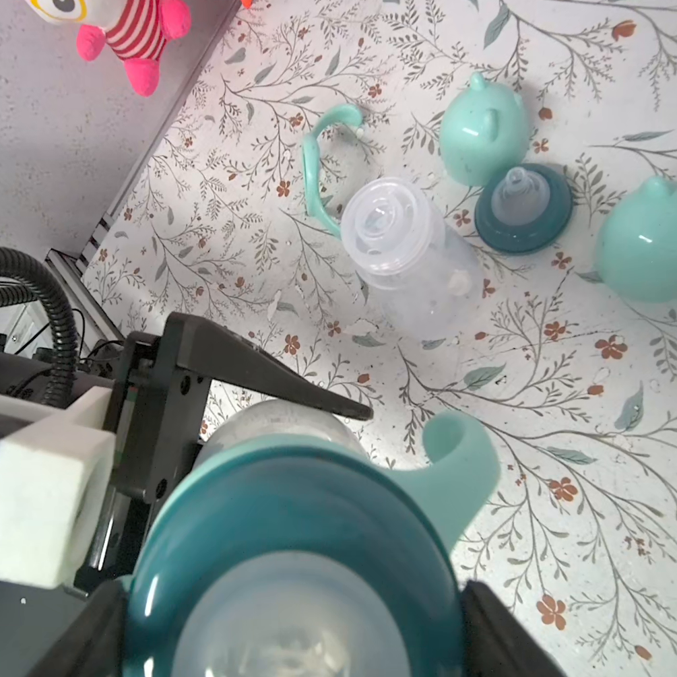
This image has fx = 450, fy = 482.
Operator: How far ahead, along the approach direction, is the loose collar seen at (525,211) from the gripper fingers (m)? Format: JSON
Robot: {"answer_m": 0.278}
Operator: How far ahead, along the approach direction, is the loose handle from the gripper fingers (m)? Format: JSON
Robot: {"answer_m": 0.361}
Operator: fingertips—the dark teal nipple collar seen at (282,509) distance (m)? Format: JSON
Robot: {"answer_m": 0.029}
